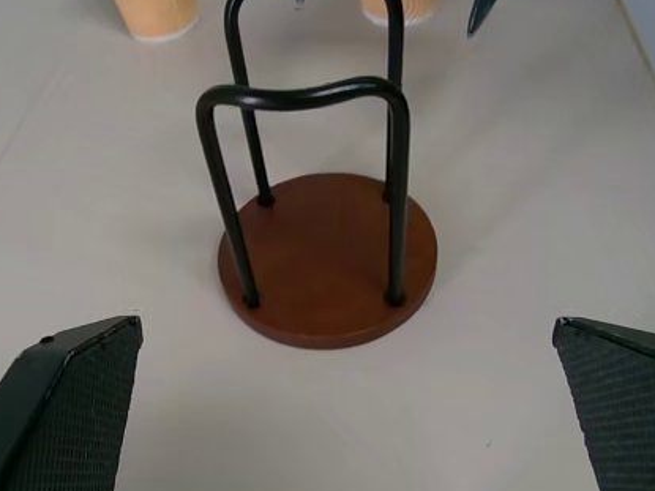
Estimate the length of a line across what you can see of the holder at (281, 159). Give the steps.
Physical span: about 6.5 cm
Endpoints: (208, 170), (408, 141)
Span in pixels = sqrt((408 - 208)^2 + (170 - 141)^2) = 202 px
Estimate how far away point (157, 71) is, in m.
0.405
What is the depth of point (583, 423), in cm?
9.6
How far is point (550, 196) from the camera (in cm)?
29.7
